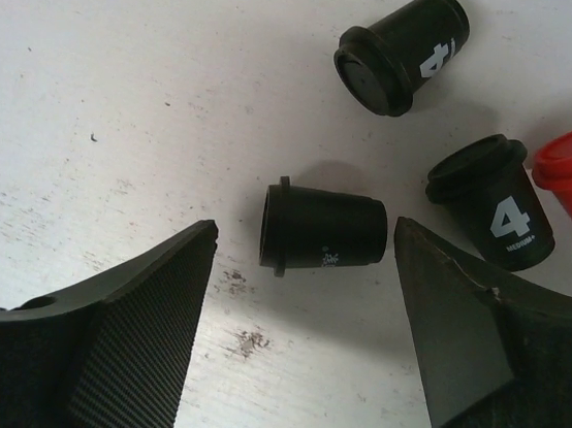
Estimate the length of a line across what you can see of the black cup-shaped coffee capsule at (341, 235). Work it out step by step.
Actual span ≈ 4.4 cm
Endpoints: (263, 223), (385, 243)
Span in the image = √((385 − 263)² + (243 − 223)²) = 124 px
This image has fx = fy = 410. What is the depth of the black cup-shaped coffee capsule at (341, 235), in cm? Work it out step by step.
Distance = focal length × actual span ÷ span in the image = 410 × 4.4 ÷ 124 = 14.5 cm
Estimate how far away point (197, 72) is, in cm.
17.2
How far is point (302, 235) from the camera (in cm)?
13.7
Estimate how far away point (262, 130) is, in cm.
16.9
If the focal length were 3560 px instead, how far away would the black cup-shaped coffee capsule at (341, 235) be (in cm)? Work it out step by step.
Distance = focal length × actual span ÷ span in the image = 3560 × 4.4 ÷ 124 = 126.3 cm
